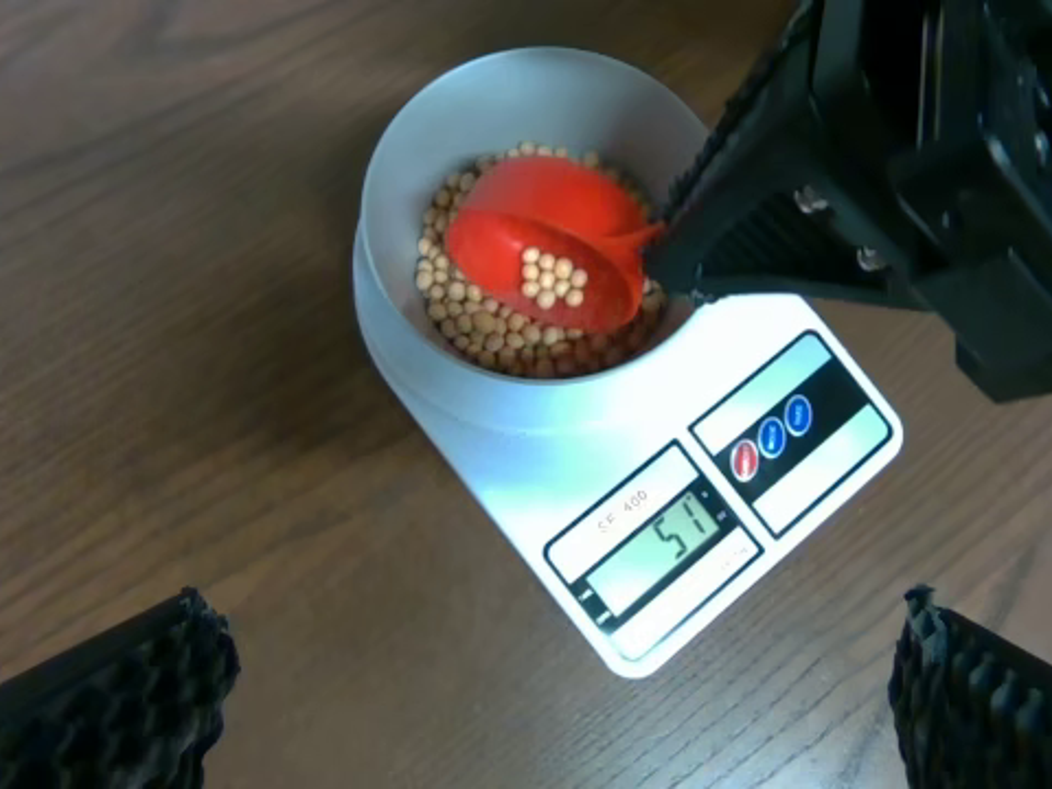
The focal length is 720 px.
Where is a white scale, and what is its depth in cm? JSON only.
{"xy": [654, 472], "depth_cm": 27.3}
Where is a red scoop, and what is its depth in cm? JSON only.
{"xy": [546, 204], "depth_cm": 20.0}
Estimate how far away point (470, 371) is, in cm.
22.6
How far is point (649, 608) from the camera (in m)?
0.264
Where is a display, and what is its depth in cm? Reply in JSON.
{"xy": [682, 529], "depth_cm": 27.0}
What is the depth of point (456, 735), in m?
0.266
